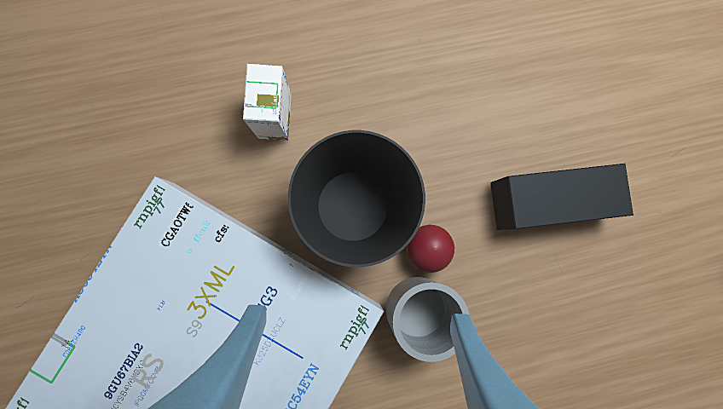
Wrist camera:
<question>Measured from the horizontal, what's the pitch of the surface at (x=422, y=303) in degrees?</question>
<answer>0</answer>
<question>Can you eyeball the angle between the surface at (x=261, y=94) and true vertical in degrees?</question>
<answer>90</answer>
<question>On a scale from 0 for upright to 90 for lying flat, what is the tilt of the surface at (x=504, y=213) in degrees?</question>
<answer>0</answer>
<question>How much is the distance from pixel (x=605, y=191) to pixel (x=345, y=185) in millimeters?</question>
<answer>213</answer>
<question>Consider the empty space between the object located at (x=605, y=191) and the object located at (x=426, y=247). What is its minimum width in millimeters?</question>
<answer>46</answer>
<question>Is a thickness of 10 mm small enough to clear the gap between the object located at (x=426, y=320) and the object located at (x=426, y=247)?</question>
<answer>No</answer>
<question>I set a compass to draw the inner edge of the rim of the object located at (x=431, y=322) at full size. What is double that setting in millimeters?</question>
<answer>48</answer>
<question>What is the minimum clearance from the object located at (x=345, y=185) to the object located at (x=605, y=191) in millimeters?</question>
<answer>83</answer>
